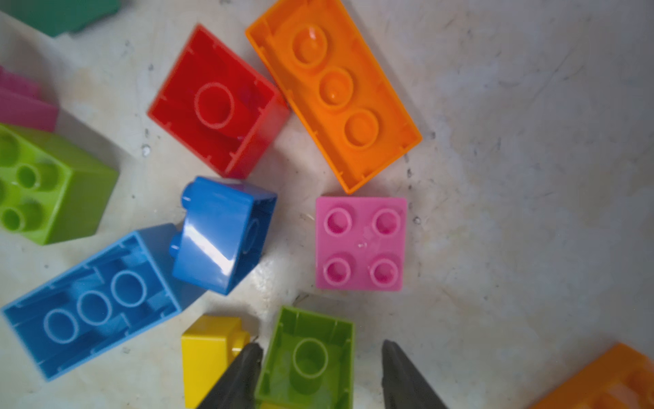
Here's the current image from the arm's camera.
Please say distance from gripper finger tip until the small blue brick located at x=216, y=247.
59 millimetres
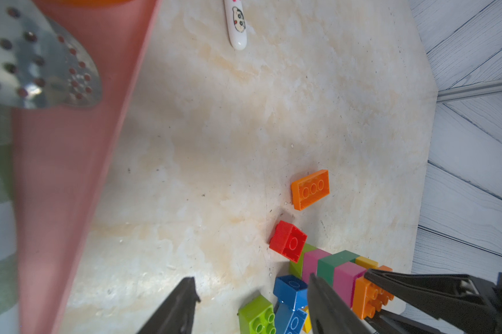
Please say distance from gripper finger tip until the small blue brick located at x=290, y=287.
147 millimetres
